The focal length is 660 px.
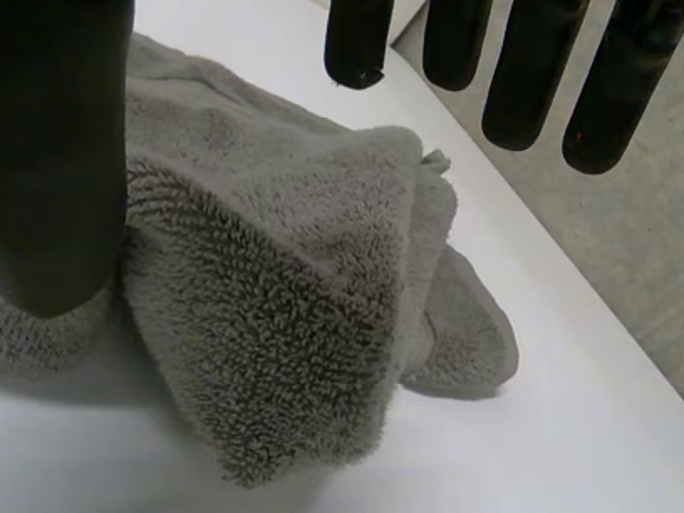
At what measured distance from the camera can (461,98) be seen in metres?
0.909

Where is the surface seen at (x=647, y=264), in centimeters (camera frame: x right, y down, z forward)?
(32.8, 0.8, 69.9)

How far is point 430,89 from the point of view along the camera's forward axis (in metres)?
0.940

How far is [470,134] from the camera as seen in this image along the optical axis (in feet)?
2.908

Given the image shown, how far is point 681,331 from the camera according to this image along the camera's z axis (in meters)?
0.665

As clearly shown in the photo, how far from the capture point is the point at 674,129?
0.700 meters

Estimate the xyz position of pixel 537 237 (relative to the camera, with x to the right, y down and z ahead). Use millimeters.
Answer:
(221, -22, 743)

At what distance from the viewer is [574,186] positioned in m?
0.773

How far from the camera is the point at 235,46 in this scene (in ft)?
1.779

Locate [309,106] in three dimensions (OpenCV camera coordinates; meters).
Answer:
(-0.027, -0.124, 0.546)

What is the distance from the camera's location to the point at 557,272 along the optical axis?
692mm

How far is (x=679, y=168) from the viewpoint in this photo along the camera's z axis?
27.17 inches
